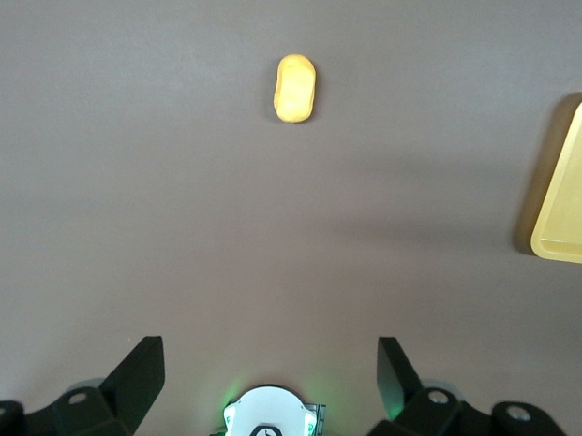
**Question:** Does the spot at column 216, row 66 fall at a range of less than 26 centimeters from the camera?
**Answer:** No.

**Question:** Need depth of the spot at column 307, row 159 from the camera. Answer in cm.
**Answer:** 56.9 centimeters.

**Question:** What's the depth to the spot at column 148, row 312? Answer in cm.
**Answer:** 66.3 centimeters.

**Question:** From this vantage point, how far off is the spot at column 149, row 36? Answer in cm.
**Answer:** 52.9 centimeters.

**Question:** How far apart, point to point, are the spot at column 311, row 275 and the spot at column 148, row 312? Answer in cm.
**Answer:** 30.8 centimeters.

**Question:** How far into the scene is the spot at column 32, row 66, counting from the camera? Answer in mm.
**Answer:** 552 millimeters.

